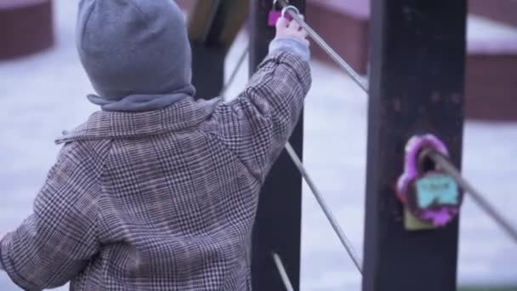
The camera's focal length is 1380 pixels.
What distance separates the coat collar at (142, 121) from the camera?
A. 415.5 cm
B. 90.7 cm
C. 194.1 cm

C

